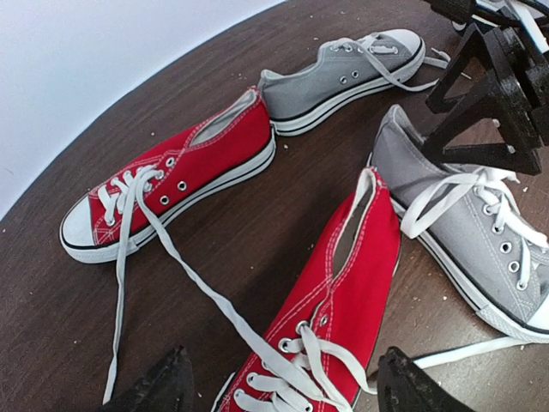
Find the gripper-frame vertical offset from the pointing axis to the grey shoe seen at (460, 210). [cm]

Offset is 1.1 cm up.

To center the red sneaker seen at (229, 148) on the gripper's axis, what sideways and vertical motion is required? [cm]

It's 4.9 cm to the left and 3.9 cm up.

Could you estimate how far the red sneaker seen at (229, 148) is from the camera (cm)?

Depth: 24.6 cm.

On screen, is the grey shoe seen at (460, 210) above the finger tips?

Yes.

